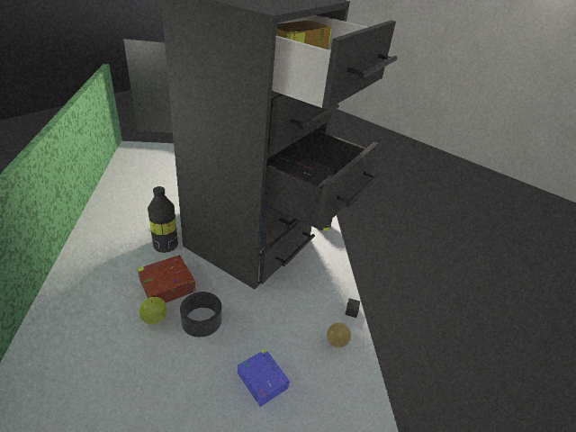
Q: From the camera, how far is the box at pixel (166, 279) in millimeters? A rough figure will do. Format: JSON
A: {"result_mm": 975}
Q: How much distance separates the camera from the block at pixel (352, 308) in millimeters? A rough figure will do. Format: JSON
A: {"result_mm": 980}
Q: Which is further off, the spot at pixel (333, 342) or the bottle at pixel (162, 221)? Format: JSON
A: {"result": "bottle at pixel (162, 221)"}
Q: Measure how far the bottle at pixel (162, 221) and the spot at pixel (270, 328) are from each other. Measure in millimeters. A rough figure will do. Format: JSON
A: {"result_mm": 401}
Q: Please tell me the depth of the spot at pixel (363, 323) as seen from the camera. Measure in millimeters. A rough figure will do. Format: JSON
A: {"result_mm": 980}
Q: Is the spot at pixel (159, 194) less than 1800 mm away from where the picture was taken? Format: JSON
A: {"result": true}
